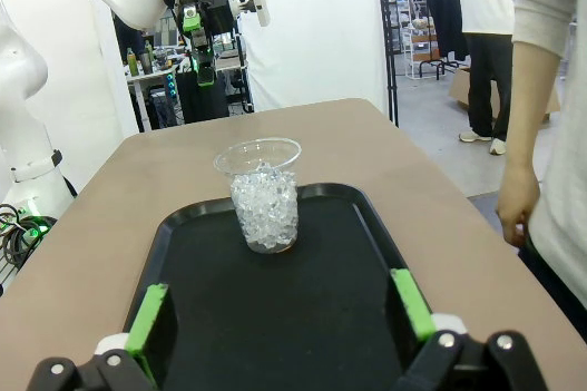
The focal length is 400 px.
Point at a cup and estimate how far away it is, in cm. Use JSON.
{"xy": [265, 197], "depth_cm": 39.6}
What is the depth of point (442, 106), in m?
3.530
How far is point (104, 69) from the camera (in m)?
1.838
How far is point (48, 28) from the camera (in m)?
1.728
